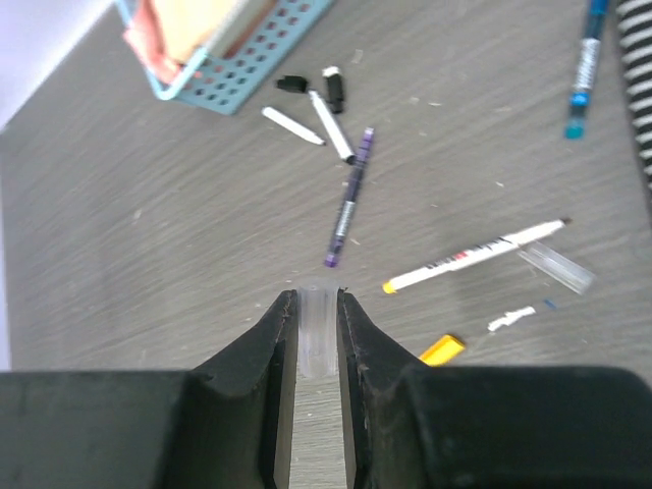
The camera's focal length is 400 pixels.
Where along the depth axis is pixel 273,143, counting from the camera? 39.2 centimeters.
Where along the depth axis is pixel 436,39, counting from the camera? 30.7 centimeters.
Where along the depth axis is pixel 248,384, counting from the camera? 6.3 centimeters.
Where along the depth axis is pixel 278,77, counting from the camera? 39.2 centimeters.
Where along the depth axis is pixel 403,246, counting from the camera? 31.3 centimeters.
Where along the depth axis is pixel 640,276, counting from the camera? 23.1 centimeters.
